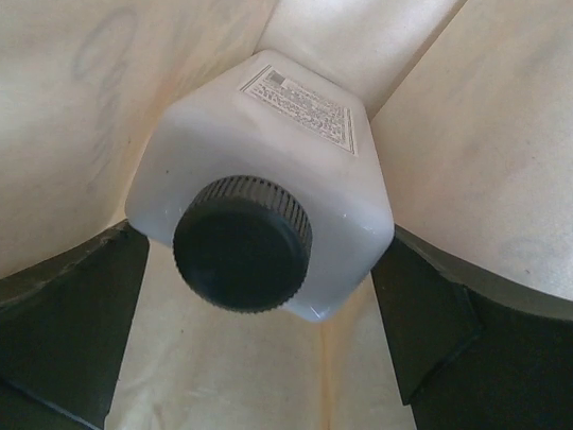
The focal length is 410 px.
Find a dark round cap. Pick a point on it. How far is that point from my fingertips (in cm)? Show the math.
Where the fingertips would meet: at (257, 227), depth ≈ 14.9 cm
Dark round cap: at (242, 241), depth ≈ 9.4 cm
Ahead = object depth - fingertip depth = 9.4 - 14.9 = -5.5 cm
Right of the fingertips ≈ -0.3 cm
Down from the fingertips ≈ -0.3 cm
Straight-line distance = √(ahead² + right² + down²) = √((-5.5)² + (-0.3)² + (-0.3)²) = 5.5 cm
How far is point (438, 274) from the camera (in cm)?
9.3
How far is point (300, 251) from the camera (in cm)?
9.3
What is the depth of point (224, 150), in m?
0.106
